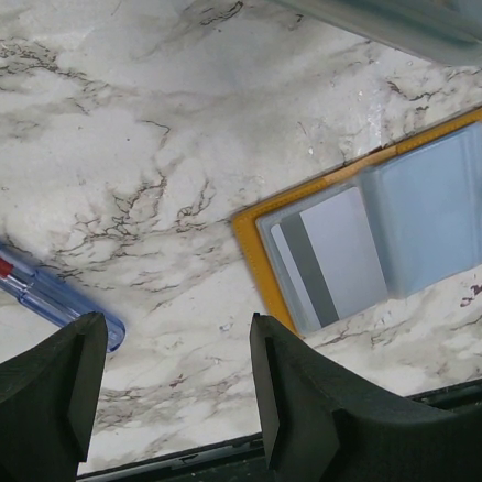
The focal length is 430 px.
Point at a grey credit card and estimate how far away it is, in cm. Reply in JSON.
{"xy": [317, 239], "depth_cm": 25.2}
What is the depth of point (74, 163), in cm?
22.9
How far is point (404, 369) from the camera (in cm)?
33.3
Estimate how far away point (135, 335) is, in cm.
28.9
